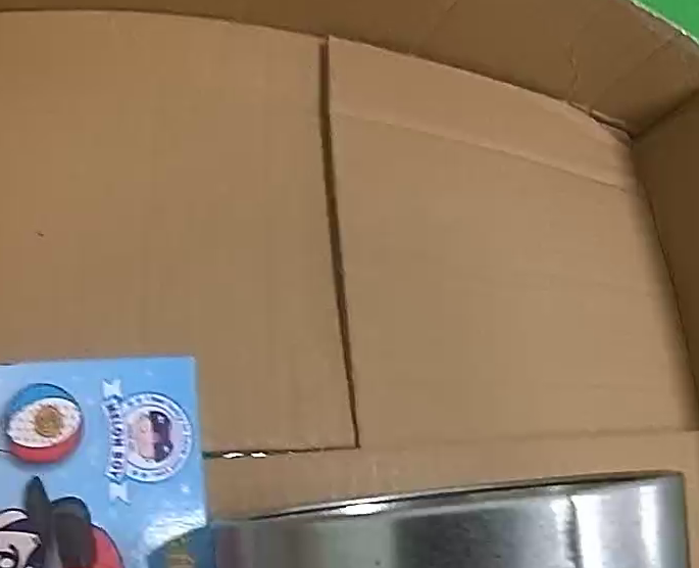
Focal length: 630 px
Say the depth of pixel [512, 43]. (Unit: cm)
~24.9 centimeters

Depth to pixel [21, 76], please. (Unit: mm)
~175 millimeters

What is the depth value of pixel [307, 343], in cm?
~17.5 centimeters

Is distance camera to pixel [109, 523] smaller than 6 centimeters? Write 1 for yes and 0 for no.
0

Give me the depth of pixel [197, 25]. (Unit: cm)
~21.3 centimeters

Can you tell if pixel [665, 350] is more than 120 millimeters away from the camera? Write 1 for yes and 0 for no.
1

